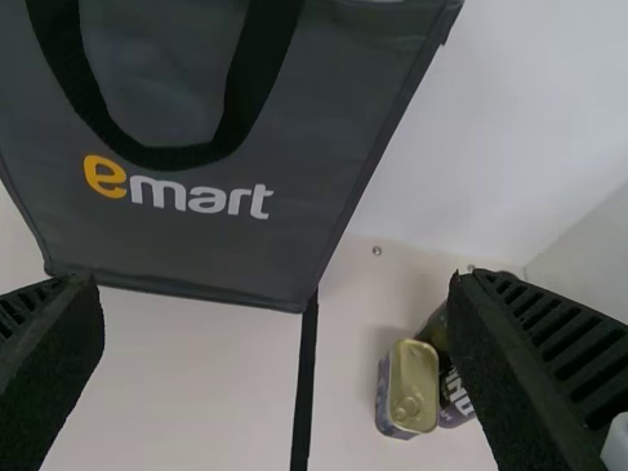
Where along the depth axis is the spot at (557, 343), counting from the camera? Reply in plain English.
The depth of the spot at (557, 343) is 8.5 centimetres.
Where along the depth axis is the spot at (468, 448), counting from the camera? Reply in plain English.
The depth of the spot at (468, 448) is 56.2 centimetres.
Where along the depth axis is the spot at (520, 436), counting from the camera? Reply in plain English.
The depth of the spot at (520, 436) is 7.8 centimetres.
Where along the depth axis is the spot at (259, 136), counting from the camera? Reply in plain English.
The depth of the spot at (259, 136) is 35.5 centimetres.
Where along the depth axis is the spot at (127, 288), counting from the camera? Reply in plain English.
The depth of the spot at (127, 288) is 56.5 centimetres.
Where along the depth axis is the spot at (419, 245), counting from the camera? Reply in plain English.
The depth of the spot at (419, 245) is 70.6 centimetres.
